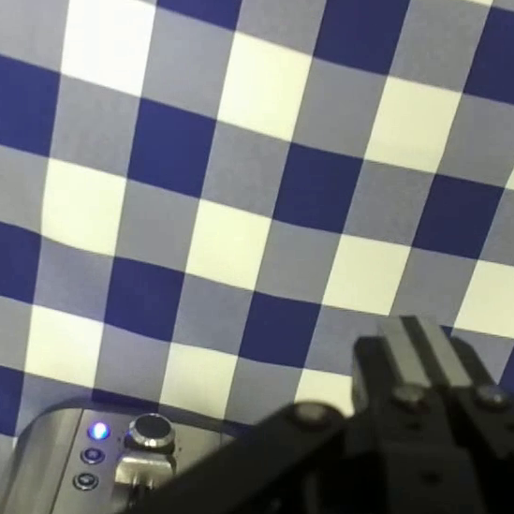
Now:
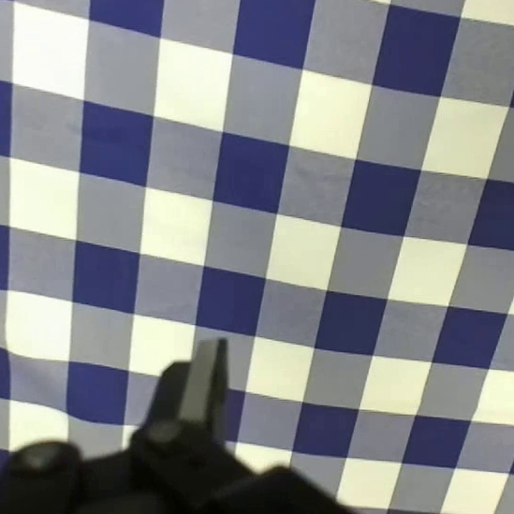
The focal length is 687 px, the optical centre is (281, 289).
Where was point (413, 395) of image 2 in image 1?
[437, 144]
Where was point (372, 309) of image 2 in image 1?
[393, 2]
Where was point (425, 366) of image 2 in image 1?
[456, 99]
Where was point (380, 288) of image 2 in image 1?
out of view
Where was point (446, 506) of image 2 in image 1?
[465, 317]
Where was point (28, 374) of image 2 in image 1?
out of view
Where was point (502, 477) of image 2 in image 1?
out of view
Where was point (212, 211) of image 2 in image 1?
out of view
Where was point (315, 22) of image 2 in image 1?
out of view
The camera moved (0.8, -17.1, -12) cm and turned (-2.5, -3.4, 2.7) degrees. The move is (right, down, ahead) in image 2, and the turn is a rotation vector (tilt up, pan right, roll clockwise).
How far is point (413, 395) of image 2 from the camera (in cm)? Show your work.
In image 1: (437, 144)
Lens distortion: small
Corrected for the turn = (437, 144) rotated by (2.5, 3.4, -2.7) degrees = (474, 102)
Parallax in y = 102 - 395 = -293 px
Pixels from centre = 102 - 289 = -187 px
Depth = (focal length * move down - pixels from centre * move ahead) / parallax = (687 * (-17.1) - (-187) * (-12)) / (-293) = (-11747.7 - 2244) / (-293) = -13991.7 / (-293) = 47.8 cm
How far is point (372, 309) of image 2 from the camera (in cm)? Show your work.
In image 1: (393, 2)
Lens distortion: small
Corrected for the turn = (393, 2) rotated by (2.5, 3.4, -2.7) degrees = (423, -43)
Parallax in y = -43 - 309 = -352 px
Pixels from centre = -43 - 289 = -332 px
Depth = (focal length * move down - pixels from centre * move ahead) / parallax = (687 * (-17.1) - (-332) * (-12)) / (-352) = (-11747.7 - 3984) / (-352) = -15731.7 / (-352) = 44.7 cm
